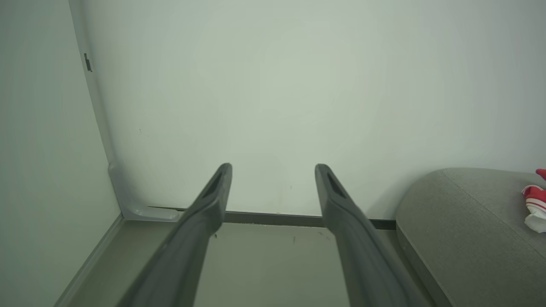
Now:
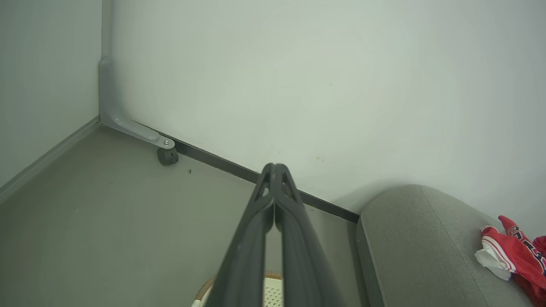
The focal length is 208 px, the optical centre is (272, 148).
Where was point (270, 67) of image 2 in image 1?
[251, 117]
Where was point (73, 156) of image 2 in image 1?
[107, 258]
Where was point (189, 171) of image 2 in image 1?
[215, 236]
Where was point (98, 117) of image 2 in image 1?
[120, 214]
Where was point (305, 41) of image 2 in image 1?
[272, 86]
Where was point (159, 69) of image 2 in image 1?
[159, 154]
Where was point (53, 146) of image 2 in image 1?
[88, 256]
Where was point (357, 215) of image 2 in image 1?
[393, 221]
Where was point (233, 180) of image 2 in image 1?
[259, 229]
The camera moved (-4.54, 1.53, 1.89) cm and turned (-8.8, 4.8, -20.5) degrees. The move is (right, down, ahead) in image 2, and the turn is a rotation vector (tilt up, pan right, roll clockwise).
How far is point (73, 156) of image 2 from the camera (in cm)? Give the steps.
In image 1: (107, 258)
Lens distortion: too large to triangulate
Estimated depth ≈ 52.1 cm
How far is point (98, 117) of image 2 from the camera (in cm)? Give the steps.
In image 1: (120, 214)
Lens distortion: too large to triangulate
Estimated depth ≈ 55.3 cm
